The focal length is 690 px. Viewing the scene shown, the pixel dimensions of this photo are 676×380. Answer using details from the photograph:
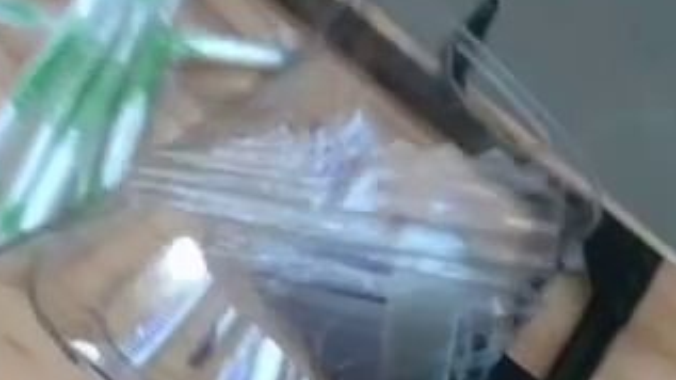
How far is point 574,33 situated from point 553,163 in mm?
1277

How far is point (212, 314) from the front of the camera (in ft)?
1.30

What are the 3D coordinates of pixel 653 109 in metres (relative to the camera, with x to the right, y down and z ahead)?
(0.729, -0.184, 1.601)

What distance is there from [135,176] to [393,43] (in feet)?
0.63

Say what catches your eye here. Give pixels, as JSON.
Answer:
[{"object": "wrapped toothbrush", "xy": [376, 263]}]

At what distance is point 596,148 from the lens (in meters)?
1.53

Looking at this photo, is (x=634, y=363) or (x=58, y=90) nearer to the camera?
(x=58, y=90)

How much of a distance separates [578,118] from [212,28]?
1251 millimetres

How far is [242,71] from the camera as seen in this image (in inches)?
17.90

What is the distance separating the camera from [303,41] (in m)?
0.47

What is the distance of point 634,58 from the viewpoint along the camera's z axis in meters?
1.64

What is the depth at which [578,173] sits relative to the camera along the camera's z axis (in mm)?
467

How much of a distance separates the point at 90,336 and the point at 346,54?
9.52 inches

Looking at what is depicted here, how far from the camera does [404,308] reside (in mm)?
82

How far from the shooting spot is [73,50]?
398 millimetres

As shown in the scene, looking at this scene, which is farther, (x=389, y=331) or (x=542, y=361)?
(x=542, y=361)

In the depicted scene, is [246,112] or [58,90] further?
[246,112]

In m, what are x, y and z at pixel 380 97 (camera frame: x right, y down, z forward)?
(0.029, -0.062, 0.471)
